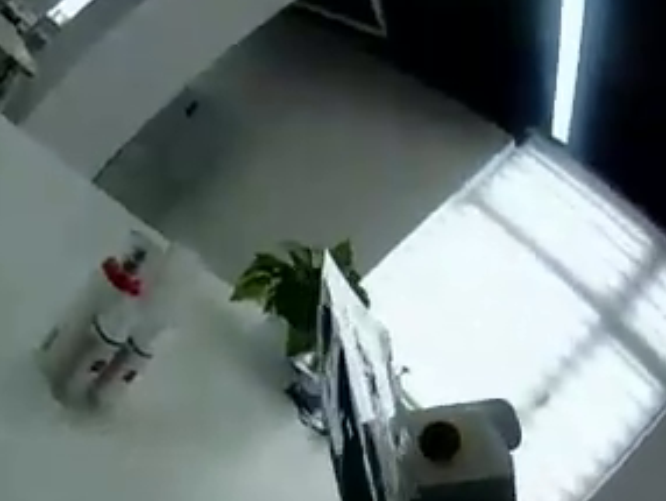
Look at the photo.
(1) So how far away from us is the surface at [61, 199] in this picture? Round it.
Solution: 0.88 metres
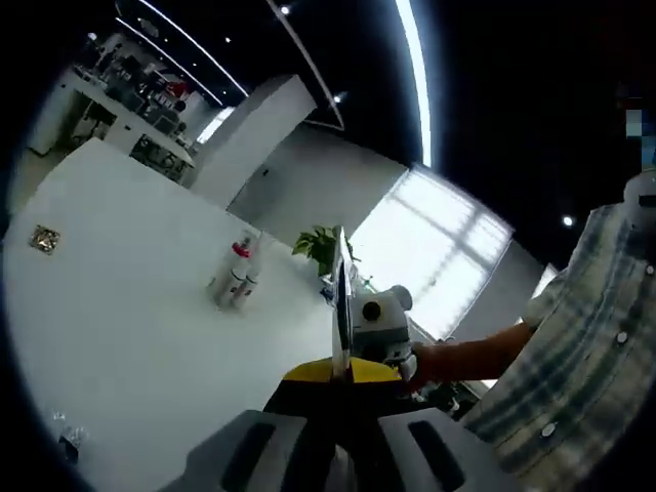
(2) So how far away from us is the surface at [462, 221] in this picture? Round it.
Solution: 2.46 metres
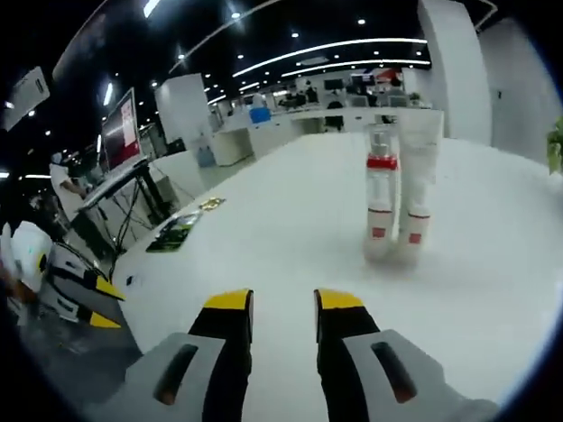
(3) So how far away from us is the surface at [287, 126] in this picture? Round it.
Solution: 2.52 metres
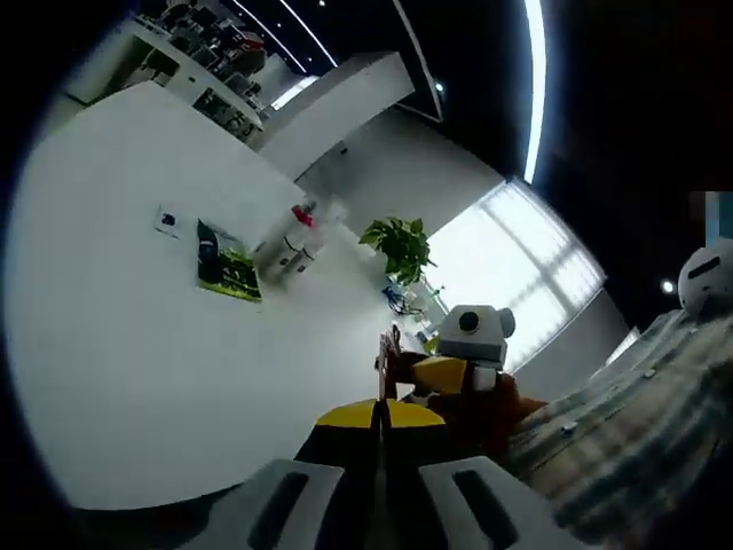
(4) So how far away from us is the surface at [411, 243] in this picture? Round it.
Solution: 1.17 metres
